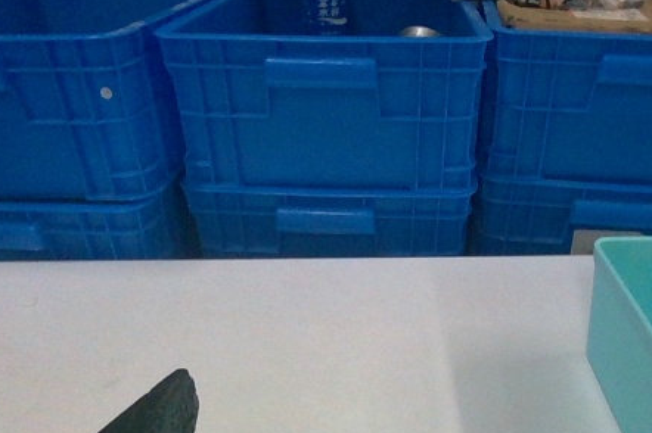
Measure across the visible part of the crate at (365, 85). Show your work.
Actual span ~ 28.9 cm
Edge pixels: (176, 85), (478, 85)
Span in pixels = 478 - 176 = 302 px
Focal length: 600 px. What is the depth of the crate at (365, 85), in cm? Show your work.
Depth = focal length * actual span / span in pixels = 600 * 28.9 / 302 = 57.4 cm
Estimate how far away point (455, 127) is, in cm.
59.1
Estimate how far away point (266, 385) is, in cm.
44.8
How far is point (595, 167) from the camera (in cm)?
64.3
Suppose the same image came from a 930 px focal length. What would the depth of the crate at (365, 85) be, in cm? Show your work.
Depth = focal length * actual span / span in pixels = 930 * 28.9 / 302 = 89.0 cm
